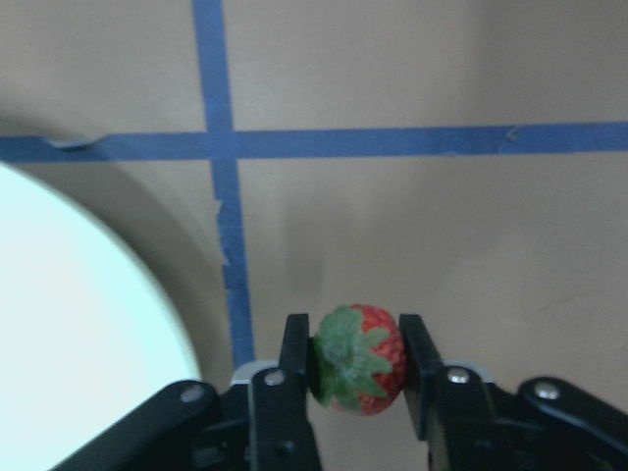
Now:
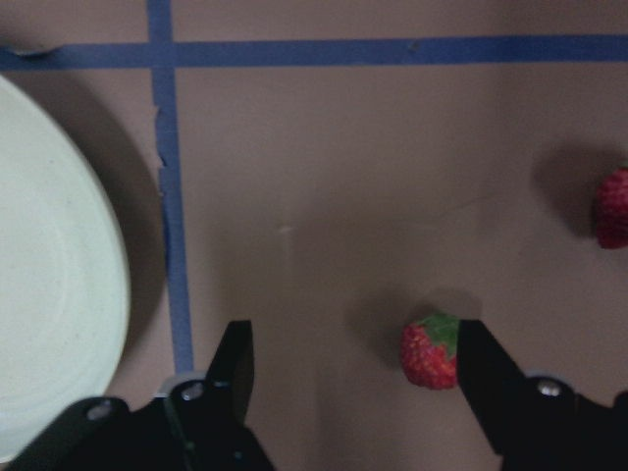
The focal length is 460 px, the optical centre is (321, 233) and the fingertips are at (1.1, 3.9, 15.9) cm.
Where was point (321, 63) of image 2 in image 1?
[406, 153]
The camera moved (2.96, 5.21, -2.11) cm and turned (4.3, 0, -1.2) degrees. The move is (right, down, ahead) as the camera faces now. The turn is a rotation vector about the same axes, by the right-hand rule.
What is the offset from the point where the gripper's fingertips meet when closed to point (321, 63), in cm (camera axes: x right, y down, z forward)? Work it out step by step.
In image 1: (406, 153)
Lens distortion: small
Without the rotation = (406, 153) rotated by (-4.3, 0, 1.2) degrees = (406, 190)
Shift in y = 190 − 63 = 127 px
Pixels from centre = 190 − 233 = -43 px
Depth = (focal length × move down − pixels from centre × move ahead) / shift = (460 × 5.21 − (-43) × (-2.11)) / 127 = (2396.6 − 90.73) / 127 = 2305.87 / 127 = 18.2 cm
Right of the camera = (x − centre x) × depth / focal length = (321 − 321) × 18.2 / 460 = 0.0 cm
Down from the camera = (y − centre y) × depth / focal length = (63 − 233) × 18.2 / 460 = -6.7 cm
From the fingertips = (right, down, depth) − fingertips = (0.0, -6.7, 18.2) − (1.1, 3.9, 15.9) = (-1.1, -10.6, 2.3) cm
Is that point where the fingertips would close? no
